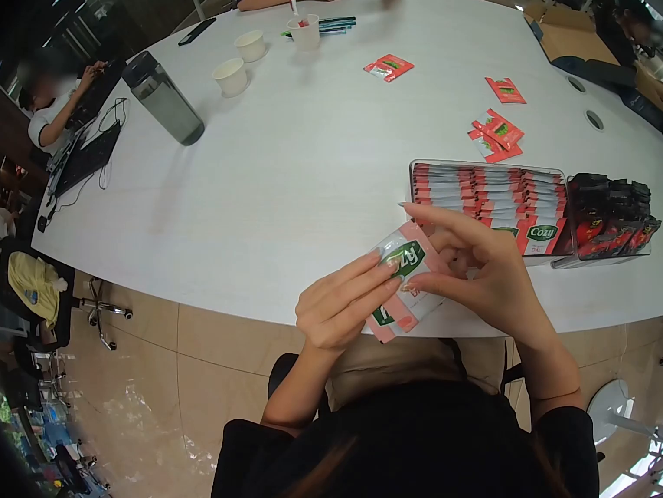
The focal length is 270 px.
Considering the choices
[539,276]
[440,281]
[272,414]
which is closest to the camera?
[440,281]

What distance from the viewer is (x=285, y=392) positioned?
0.32 meters

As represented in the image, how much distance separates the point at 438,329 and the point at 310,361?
0.15 meters

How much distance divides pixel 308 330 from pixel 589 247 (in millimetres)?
361

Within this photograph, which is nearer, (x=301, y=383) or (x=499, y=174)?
(x=499, y=174)

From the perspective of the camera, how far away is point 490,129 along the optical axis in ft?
1.09

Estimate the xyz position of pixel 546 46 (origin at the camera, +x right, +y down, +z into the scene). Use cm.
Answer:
(55.8, -56.1, 37.6)

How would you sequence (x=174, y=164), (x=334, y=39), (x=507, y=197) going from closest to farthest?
(x=507, y=197) < (x=174, y=164) < (x=334, y=39)

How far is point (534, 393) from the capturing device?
239 millimetres

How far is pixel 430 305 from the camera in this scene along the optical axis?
0.21m

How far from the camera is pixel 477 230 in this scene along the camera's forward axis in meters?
0.17

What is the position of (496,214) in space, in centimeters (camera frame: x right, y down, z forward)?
(17.7, -3.8, 24.4)

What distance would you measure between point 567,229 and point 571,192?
51 millimetres

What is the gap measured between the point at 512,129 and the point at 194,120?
0.56 metres

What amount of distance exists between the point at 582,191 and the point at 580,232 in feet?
0.19

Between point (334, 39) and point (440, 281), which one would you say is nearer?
point (440, 281)

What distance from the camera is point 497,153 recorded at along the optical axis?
32.3 cm

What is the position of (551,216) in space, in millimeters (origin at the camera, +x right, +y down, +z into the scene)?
(259, -39, 233)

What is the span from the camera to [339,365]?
0.49 m

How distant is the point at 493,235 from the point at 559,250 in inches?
8.21

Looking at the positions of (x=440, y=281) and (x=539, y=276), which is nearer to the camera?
(x=440, y=281)

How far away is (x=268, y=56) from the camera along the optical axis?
1.576ft

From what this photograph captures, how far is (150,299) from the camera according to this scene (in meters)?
1.19
